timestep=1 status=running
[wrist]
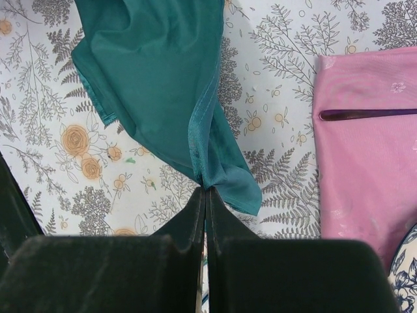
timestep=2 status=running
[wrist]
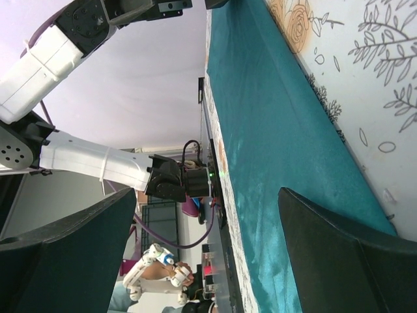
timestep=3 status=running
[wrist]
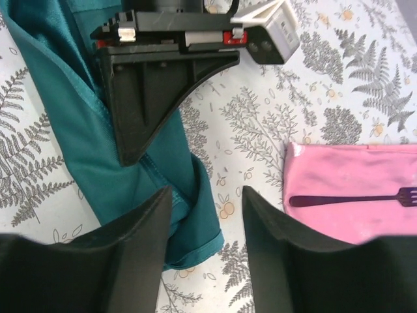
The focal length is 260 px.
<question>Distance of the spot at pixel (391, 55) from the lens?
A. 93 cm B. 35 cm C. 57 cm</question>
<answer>B</answer>
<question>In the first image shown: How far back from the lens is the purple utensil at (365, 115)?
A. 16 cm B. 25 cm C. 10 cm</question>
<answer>B</answer>
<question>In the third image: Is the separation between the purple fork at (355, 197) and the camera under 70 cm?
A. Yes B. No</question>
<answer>A</answer>
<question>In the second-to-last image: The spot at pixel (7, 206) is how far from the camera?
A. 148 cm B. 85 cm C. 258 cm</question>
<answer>C</answer>
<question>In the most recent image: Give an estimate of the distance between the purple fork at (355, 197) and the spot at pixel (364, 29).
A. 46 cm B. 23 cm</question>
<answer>B</answer>
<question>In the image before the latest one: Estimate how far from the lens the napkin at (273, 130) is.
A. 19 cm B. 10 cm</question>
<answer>A</answer>
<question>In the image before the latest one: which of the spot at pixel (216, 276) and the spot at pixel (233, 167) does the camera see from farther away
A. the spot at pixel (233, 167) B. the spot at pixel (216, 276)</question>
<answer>B</answer>
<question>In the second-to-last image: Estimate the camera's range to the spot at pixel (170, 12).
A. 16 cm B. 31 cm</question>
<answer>B</answer>
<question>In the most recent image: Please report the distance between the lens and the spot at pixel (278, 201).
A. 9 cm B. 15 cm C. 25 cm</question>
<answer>C</answer>
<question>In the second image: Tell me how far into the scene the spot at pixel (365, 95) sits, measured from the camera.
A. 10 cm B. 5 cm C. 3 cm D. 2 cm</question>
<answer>A</answer>
